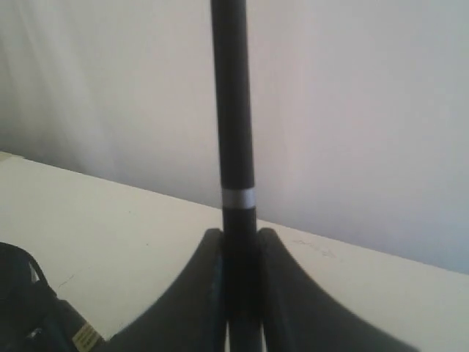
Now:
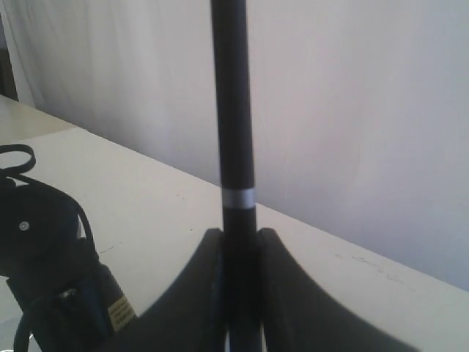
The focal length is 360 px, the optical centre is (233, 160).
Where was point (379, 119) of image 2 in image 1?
[297, 117]
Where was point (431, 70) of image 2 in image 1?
[330, 73]
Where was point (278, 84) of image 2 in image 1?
[205, 95]
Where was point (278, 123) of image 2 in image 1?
[212, 130]
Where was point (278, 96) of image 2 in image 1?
[207, 105]
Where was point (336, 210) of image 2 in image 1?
[275, 200]
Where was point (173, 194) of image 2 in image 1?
[124, 211]
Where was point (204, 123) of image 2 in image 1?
[143, 137]
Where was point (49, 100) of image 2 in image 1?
out of view
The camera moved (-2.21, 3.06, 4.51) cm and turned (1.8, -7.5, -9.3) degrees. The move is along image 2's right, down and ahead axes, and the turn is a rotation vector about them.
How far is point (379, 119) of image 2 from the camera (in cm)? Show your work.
Match in image 1: (297, 117)
Lens distortion: small
Without the rotation = (297, 117) rotated by (-1.8, 7.5, 9.3) degrees = (352, 142)
Disparity in x = 352 − 379 = -27 px
Pixels from centre = 352 − 233 = 119 px
Depth = (focal length × move right − pixels from centre × move ahead) ÷ disparity = (360 × (-2.21) − 119 × 4.51) ÷ (-27) = (-795.6 − 536.69) ÷ (-27) = -1332.29 ÷ (-27) = 49.3 cm
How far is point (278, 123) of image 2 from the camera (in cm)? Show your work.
Match in image 1: (212, 130)
Lens distortion: small
Without the rotation = (212, 130) rotated by (-1.8, 7.5, 9.3) degrees = (263, 142)
Disparity in y = 142 − 123 = 19 px
Pixels from centre = 142 − 160 = -18 px
Depth = (focal length × move down − pixels from centre × move ahead) ÷ disparity = (360 × 3.06 − (-18) × 4.51) ÷ 19 = (1101.6 − (-81.18)) ÷ 19 = 1182.78 ÷ 19 = 62.3 cm
